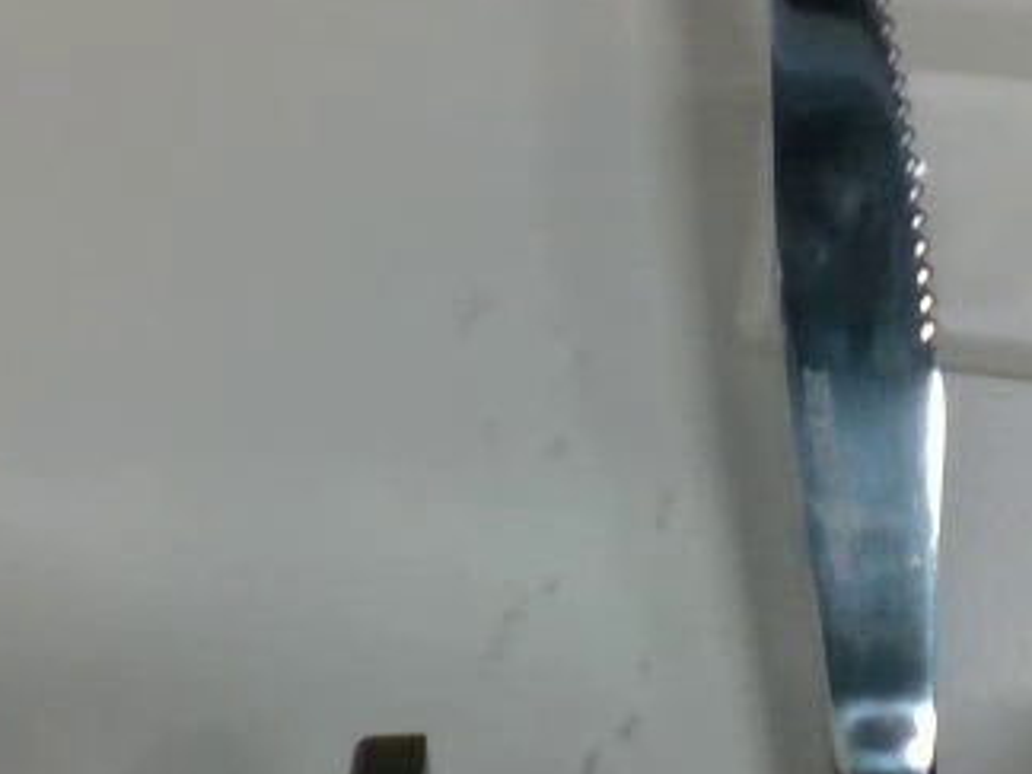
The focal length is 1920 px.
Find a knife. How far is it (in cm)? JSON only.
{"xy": [861, 399], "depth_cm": 22.2}
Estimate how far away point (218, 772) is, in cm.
23.8
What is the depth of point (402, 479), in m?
0.239
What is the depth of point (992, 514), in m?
0.232
